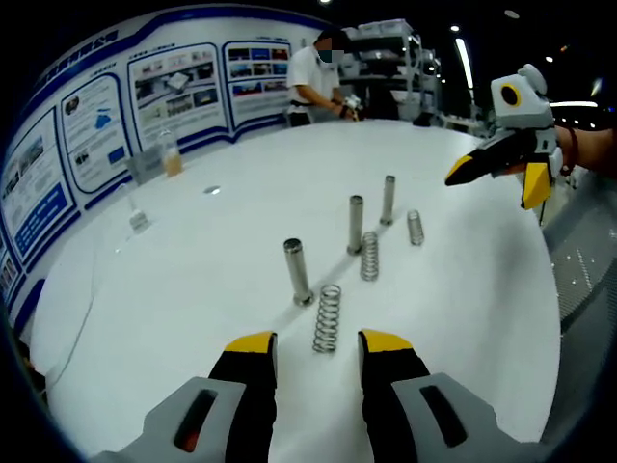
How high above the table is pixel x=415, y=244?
0.000 meters
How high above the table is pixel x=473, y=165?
0.083 meters
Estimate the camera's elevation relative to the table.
0.135 meters
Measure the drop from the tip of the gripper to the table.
0.019 meters
